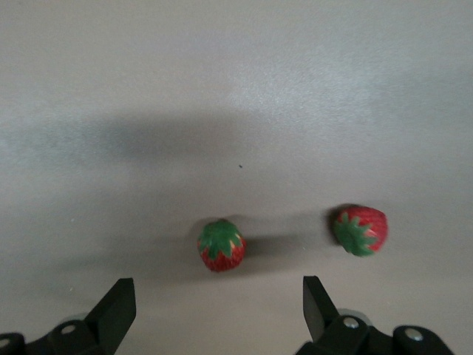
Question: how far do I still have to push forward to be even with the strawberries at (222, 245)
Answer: I'd say 0.014 meters.

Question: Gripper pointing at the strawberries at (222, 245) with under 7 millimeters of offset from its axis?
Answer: no

